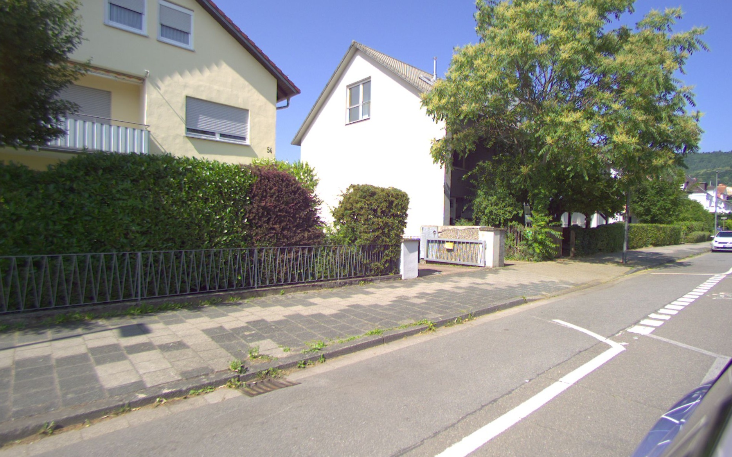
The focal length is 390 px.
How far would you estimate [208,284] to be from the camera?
22.6 ft

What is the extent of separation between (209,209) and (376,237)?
388 cm

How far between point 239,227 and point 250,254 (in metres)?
0.56

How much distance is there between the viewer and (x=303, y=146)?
27176mm

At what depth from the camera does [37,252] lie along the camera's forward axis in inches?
215

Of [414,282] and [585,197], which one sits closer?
[414,282]

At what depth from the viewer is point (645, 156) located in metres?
12.8

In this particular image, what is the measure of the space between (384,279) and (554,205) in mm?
13524

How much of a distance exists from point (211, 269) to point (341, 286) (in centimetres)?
274

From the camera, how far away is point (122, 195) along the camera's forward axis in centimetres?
605

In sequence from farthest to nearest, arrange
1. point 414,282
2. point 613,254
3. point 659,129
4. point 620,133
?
point 613,254
point 659,129
point 620,133
point 414,282

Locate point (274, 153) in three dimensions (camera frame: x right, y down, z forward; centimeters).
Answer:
(-371, -290, 1558)

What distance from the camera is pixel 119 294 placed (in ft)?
19.6

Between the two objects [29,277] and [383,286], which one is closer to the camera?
[29,277]

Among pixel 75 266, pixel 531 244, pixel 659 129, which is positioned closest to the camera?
pixel 75 266

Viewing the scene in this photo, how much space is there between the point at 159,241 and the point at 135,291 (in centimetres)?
88

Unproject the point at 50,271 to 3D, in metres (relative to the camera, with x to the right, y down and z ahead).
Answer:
(-4.49, 0.58, 5.48)

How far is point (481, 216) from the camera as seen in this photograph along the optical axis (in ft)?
55.2

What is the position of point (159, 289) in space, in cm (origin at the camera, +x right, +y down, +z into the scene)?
(-337, 96, 632)

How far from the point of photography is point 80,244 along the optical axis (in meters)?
5.77

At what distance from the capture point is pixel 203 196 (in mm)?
6853

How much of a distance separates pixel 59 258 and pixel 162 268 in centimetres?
136

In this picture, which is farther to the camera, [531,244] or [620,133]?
[531,244]
